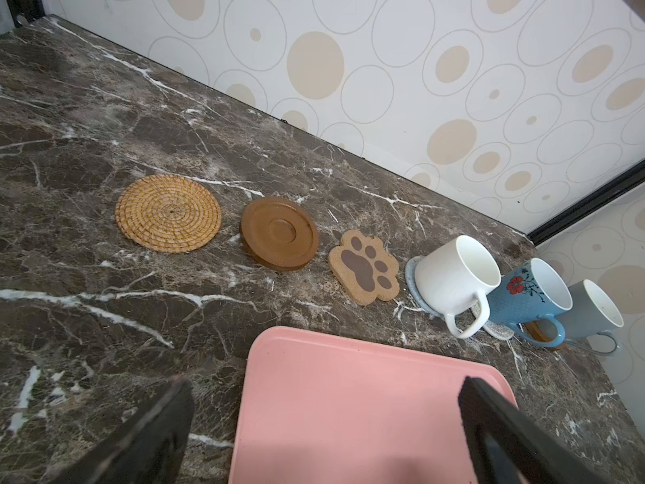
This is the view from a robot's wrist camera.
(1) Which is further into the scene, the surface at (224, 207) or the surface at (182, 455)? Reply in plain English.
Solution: The surface at (224, 207) is deeper.
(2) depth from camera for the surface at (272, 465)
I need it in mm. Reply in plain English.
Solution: Depth: 231 millimeters.
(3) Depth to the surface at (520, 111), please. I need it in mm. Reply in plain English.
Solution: Around 555 millimeters.
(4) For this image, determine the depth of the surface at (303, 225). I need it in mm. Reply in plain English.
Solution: Its depth is about 390 millimeters.
